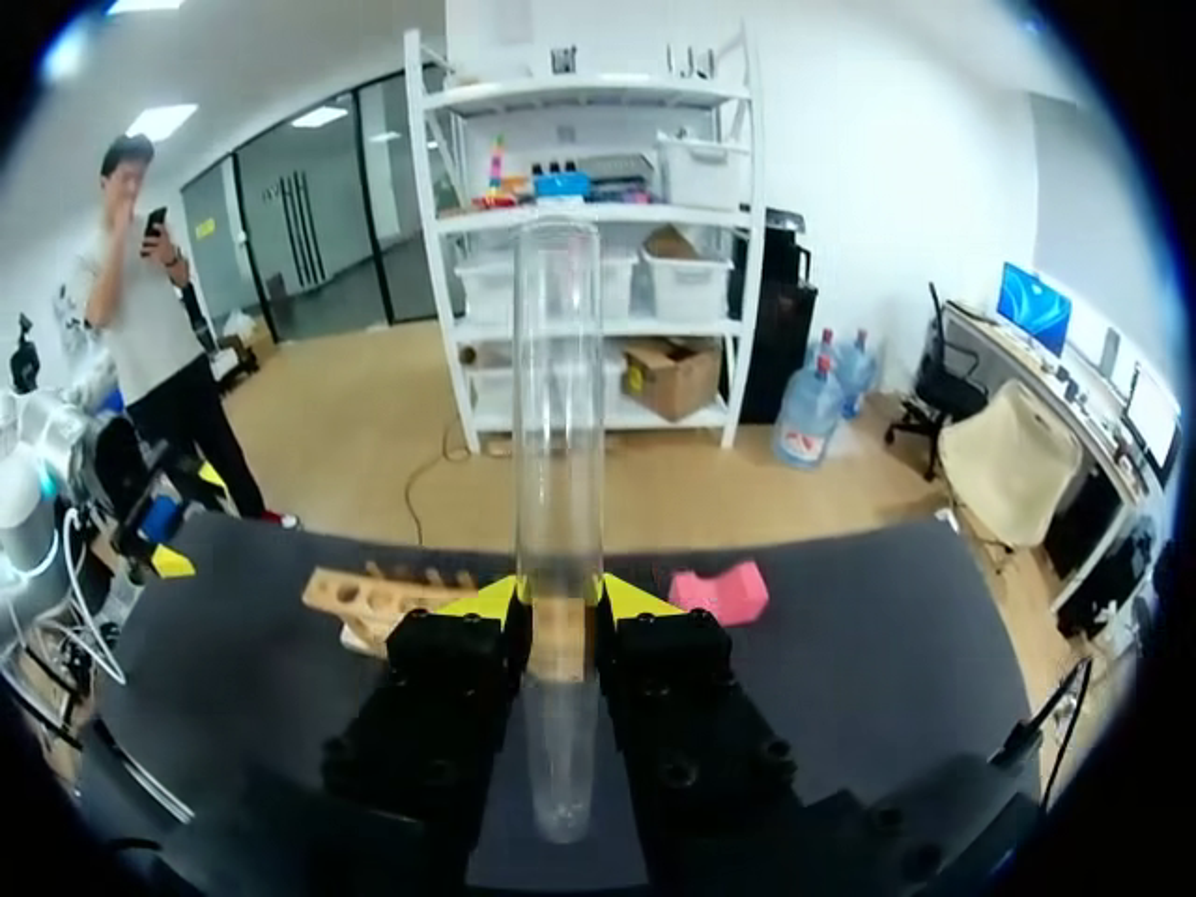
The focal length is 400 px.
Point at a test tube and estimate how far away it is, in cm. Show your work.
Pixel: (557, 322)
Edge pixels: (516, 530), (600, 530)
Size in the image = 600 - 516 = 84 px
True size ≈ 2.0 cm
Depth = focal length * true size / size in the image = 400 * 2.0 / 84 = 9.5 cm
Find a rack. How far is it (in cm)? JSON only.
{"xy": [458, 120], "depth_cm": 124.0}
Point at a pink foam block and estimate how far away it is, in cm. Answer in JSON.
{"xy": [733, 597], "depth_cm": 30.4}
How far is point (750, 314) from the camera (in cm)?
132.3
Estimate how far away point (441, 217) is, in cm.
117.1
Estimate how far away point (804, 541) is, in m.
0.377
